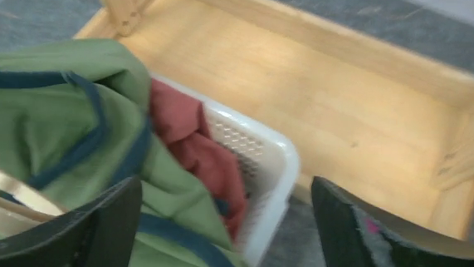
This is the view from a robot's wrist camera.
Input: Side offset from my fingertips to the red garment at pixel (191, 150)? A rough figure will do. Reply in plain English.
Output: Around 4 centimetres to the left.
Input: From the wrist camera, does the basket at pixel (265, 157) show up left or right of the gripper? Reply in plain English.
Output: Going by the photo, right.
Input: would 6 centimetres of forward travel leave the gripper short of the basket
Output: yes
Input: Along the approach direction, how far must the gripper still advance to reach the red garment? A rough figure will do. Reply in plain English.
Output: Approximately 14 centimetres.
